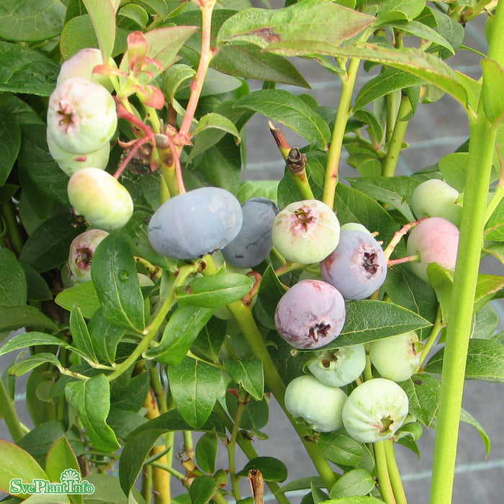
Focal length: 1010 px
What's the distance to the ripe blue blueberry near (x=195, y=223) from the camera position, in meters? 0.166 m
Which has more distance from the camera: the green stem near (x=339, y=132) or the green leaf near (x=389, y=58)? The green stem
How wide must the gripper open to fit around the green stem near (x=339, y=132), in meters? 0.002 m
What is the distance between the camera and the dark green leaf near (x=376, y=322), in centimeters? 18.9 cm
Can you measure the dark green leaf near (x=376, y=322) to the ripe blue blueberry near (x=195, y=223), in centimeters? 4.4 cm
